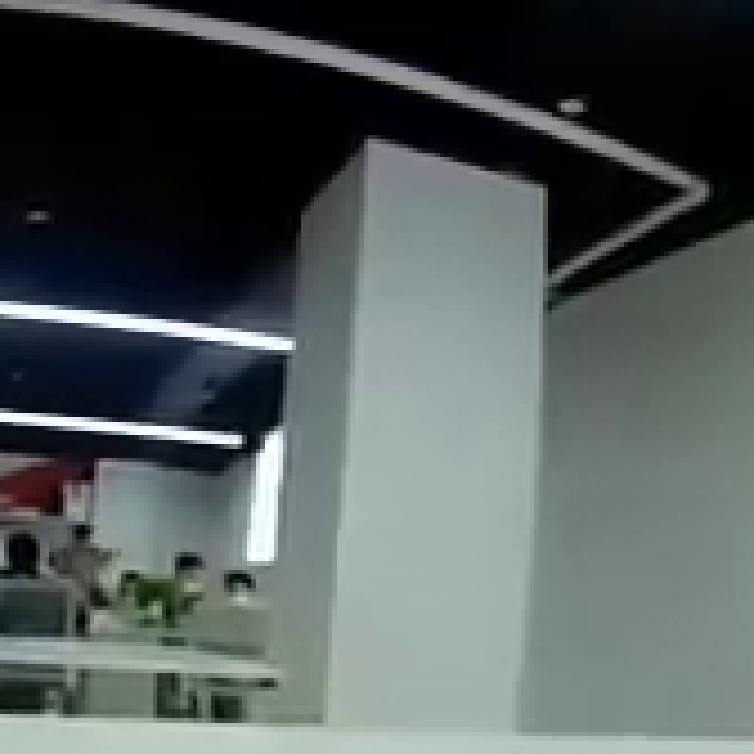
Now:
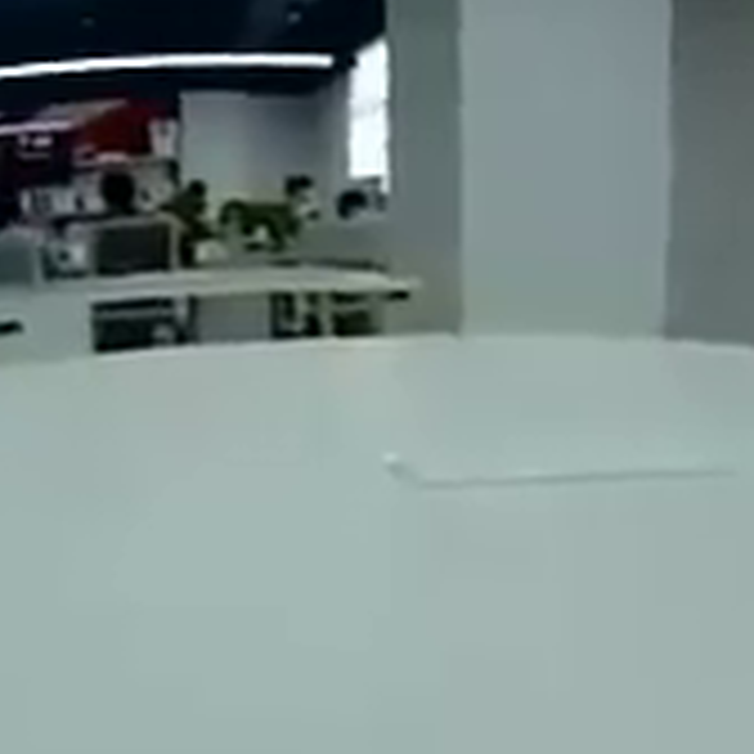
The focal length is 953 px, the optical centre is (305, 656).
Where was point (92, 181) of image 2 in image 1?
[2, 537]
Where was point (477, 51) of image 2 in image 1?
[360, 449]
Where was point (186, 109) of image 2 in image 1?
[100, 475]
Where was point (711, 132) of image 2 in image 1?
[578, 524]
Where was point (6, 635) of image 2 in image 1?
out of view
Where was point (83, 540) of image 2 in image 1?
out of view
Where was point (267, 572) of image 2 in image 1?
out of view
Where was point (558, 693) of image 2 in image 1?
out of view
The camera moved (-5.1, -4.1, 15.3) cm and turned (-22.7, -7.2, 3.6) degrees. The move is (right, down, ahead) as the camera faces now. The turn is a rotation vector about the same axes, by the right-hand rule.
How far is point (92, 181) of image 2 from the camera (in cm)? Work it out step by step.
Same point in image 1: (2, 537)
Lens distortion: too large to triangulate
Estimated depth ≈ 436.8 cm
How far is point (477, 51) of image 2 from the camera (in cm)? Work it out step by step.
Same point in image 1: (360, 449)
Lens distortion: too large to triangulate
Estimated depth ≈ 230.8 cm
